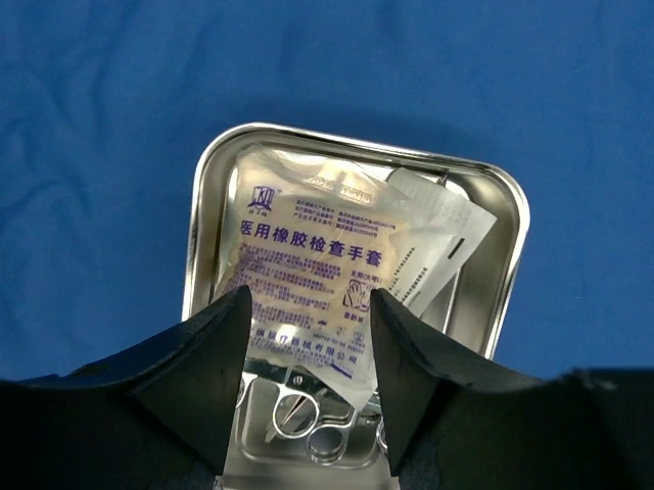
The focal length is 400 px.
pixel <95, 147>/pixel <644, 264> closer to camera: pixel <95, 147>
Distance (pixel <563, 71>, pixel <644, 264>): 132 millimetres
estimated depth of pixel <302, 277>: 194 millimetres
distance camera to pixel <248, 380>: 241 millimetres
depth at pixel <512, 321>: 253 millimetres
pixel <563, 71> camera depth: 223 millimetres
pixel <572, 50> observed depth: 221 millimetres
